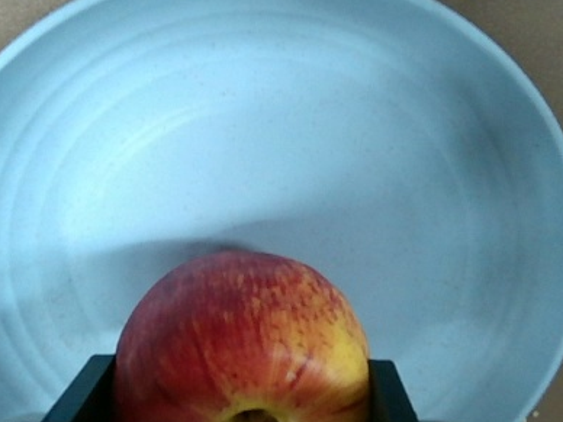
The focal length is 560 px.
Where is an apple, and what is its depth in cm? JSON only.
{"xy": [241, 386], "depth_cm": 12.7}
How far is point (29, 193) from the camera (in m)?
0.171
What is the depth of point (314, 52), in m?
0.159
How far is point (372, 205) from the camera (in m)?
0.182
